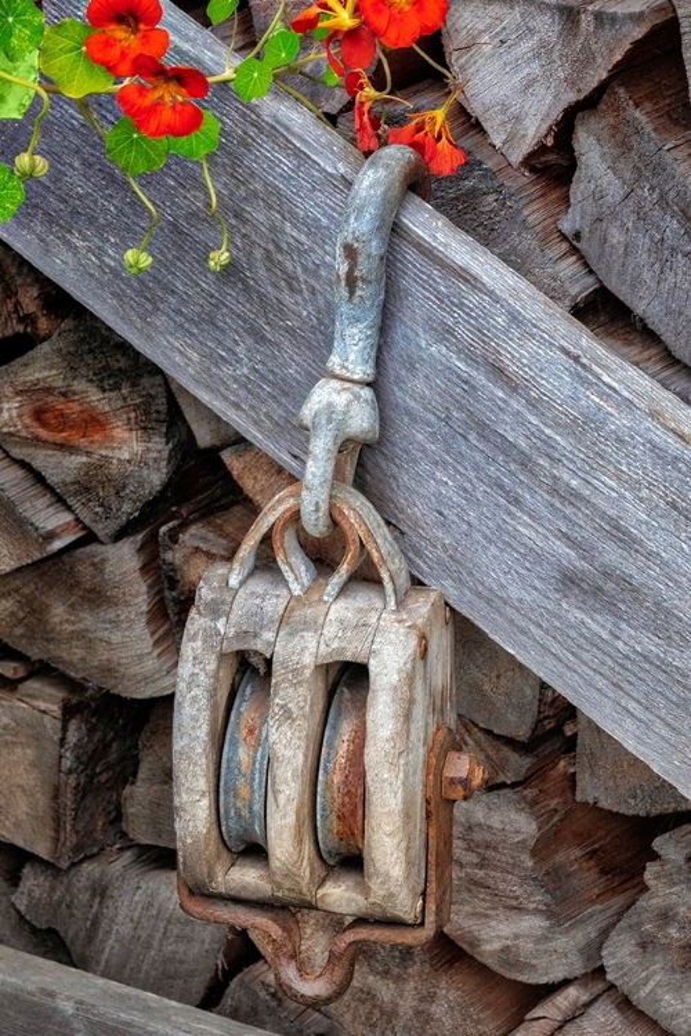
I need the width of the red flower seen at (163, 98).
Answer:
0.05 m
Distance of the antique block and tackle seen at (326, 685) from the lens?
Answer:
1.23 m
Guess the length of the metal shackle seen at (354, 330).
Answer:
0.23 m
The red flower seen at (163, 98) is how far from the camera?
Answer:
1.17 m
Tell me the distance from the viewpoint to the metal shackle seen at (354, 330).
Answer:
1.22 m
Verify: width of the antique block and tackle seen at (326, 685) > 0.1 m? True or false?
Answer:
true
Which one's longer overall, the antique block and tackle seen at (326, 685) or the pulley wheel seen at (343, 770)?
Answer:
the antique block and tackle
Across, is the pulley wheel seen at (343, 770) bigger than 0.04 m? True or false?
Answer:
false
